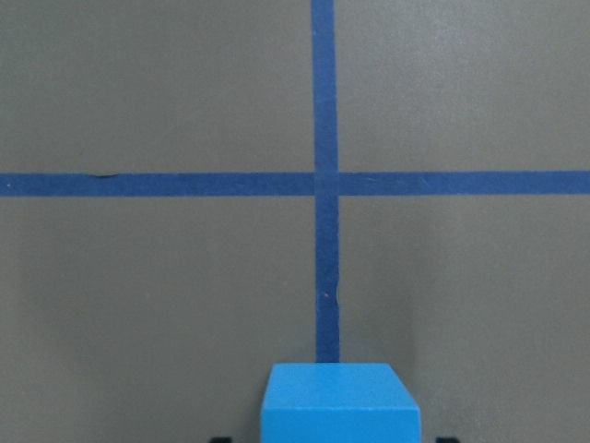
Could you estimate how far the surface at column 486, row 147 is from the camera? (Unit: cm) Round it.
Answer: around 18 centimeters
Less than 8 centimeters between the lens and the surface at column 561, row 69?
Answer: no
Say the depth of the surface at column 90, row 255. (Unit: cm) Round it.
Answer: around 18 centimeters
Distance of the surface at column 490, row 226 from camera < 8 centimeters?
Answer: no
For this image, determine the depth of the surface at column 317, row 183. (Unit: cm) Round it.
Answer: around 18 centimeters
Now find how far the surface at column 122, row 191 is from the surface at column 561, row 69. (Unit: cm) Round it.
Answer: around 20 centimeters
